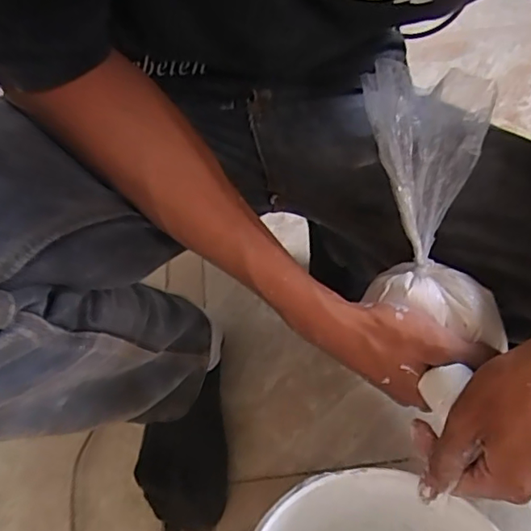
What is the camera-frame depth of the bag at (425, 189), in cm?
38.5
